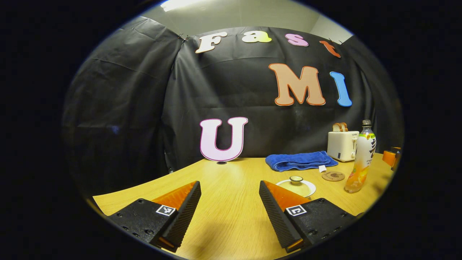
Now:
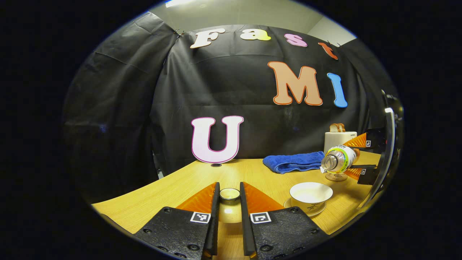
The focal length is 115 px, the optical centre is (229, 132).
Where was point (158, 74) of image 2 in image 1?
[167, 79]
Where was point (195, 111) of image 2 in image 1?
[203, 113]
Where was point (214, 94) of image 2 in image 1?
[220, 97]
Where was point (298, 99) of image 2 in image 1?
[300, 100]
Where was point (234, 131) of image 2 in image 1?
[239, 131]
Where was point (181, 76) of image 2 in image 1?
[188, 80]
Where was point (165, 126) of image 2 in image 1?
[175, 127]
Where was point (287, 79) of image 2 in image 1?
[288, 80]
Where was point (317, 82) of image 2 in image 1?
[319, 82]
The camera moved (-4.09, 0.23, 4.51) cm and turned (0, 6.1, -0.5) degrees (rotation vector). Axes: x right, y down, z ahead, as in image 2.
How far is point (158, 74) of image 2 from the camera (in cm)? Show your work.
In image 1: (167, 79)
Lens distortion: too large to triangulate
Estimated depth ~ 66.0 cm
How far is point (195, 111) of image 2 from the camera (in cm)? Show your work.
In image 1: (203, 113)
Lens distortion: small
With the camera's turn undone = (203, 113) rotated by (0, -6.1, 0.5) degrees = (190, 112)
Shift in x = 190 - 195 = -5 px, too small to triangulate
Estimated depth ~ 66.8 cm
